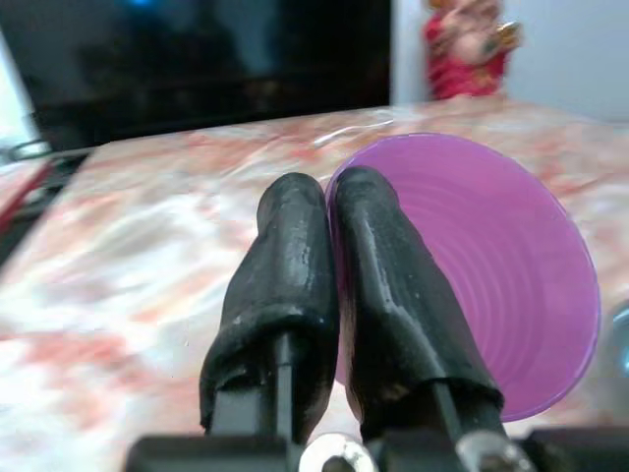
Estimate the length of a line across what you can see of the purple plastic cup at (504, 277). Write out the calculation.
True span: about 7.7 cm
Edges: (392, 137), (582, 375)
Apparent span = sqrt((582 - 392)^2 + (375 - 137)^2) = 305 px
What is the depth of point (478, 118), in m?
0.856
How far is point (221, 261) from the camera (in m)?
0.374
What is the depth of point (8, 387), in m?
0.254
